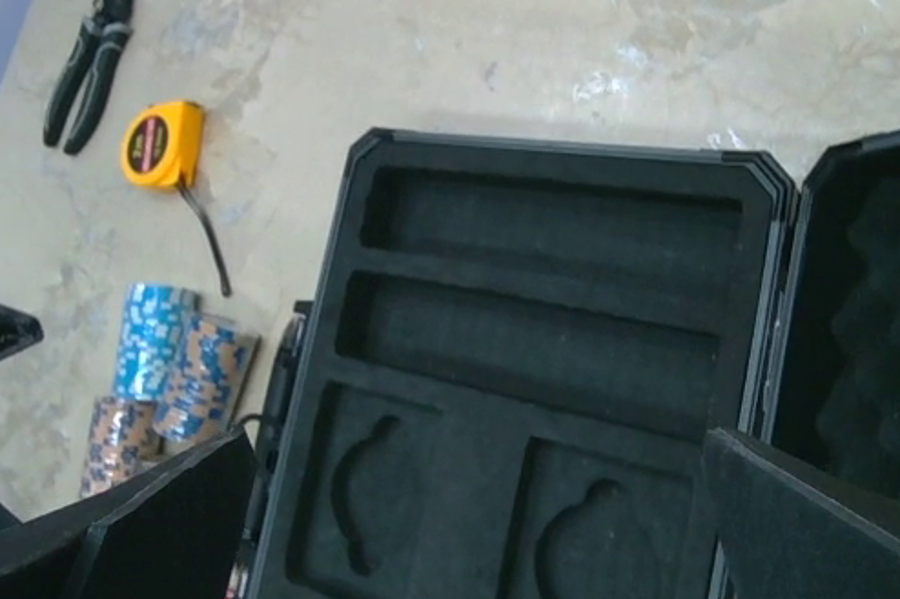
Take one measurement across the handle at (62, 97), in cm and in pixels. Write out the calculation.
Real span ≈ 10.0 cm
Endpoints: (43, 144), (95, 24)
Span in the image = √((95 - 43)² + (144 - 24)²) = 131 px
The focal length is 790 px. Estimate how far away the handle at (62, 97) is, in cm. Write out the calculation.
Distance = focal length · real span / span in the image = 790 · 10.0 / 131 = 60.3 cm
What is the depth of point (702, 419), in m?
0.29
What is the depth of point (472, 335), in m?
0.36
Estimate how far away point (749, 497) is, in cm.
12.1
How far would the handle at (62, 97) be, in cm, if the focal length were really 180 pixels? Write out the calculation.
Distance = focal length · real span / span in the image = 180 · 10.0 / 131 = 13.7 cm
